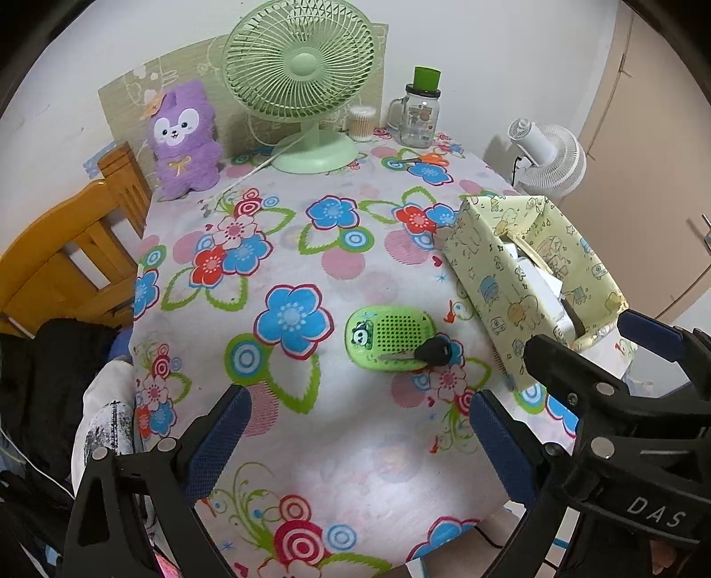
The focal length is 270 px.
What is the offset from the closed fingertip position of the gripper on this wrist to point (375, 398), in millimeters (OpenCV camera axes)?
(17, 51, 127)

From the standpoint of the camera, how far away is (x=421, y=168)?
47.2 centimetres

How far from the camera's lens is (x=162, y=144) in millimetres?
322

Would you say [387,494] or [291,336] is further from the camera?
[291,336]

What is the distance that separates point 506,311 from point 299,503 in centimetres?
27.3

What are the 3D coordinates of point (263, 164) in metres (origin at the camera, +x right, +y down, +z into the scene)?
(-0.183, -0.280, 0.448)

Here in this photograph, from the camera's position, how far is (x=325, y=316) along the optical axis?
0.986 feet

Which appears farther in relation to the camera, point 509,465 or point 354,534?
point 354,534

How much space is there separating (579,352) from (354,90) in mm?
443

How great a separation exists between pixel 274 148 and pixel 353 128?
6.98 inches

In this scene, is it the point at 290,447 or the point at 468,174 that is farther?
the point at 468,174

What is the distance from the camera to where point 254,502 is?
19.7 centimetres

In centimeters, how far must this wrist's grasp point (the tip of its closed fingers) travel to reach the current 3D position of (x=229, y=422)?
6.4

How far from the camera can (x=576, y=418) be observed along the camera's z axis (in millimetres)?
241

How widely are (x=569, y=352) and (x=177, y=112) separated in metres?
0.585

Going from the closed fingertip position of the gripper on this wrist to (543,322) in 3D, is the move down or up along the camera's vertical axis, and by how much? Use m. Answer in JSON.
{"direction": "up", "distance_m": 0.024}

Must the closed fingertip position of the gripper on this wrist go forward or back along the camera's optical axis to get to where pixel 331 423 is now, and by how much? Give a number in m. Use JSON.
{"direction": "forward", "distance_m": 0.112}

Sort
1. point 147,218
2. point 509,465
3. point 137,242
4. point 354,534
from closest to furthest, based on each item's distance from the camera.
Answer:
1. point 509,465
2. point 354,534
3. point 147,218
4. point 137,242

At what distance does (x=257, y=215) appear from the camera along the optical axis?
38.3 centimetres

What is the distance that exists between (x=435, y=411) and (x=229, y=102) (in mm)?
631

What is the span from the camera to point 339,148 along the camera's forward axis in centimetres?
46.3

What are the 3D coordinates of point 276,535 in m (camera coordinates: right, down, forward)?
(-0.076, 0.209, 0.182)

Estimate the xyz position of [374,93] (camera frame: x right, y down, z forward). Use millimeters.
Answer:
(38, -513, 494)

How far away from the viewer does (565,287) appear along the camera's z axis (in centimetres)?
29.9

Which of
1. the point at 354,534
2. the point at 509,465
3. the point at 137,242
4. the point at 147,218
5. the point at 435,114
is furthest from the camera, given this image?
the point at 137,242

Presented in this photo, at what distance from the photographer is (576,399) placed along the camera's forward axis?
6.7 centimetres

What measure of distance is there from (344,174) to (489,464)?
0.482m
